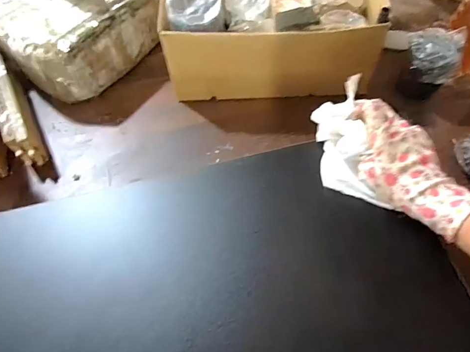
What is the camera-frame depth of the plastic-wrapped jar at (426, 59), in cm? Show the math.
Edge pixels: (441, 27), (420, 100)
Actual span across the view ≈ 11.6 cm
Apparent span = √((441 - 420)² + (100 - 27)²) = 76 px
Focal length ≈ 360 px
Depth = focal length × actual span / apparent span = 360 × 11.6 / 76 = 54.9 cm
